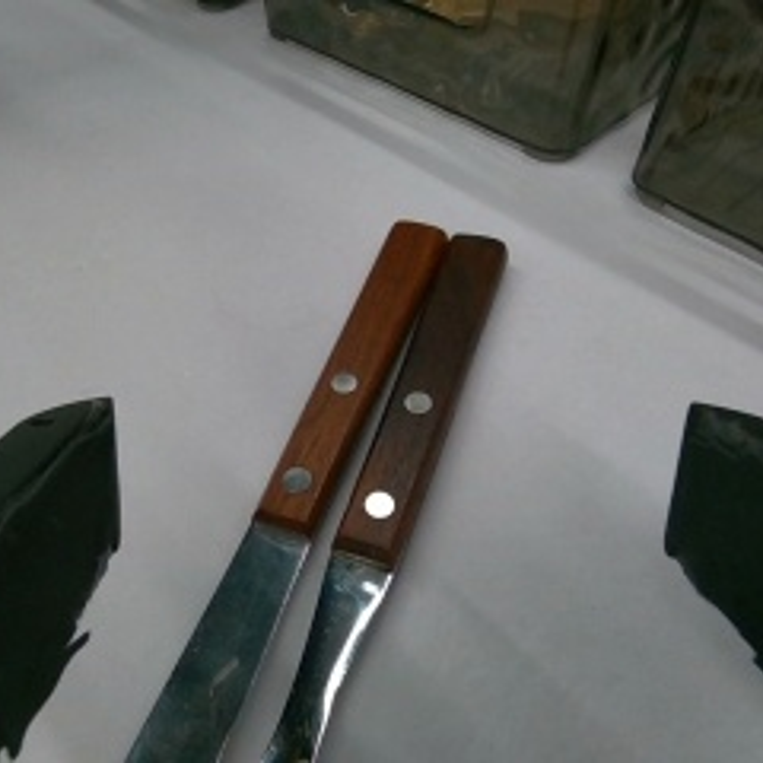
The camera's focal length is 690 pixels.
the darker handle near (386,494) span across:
13mm
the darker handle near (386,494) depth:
137mm
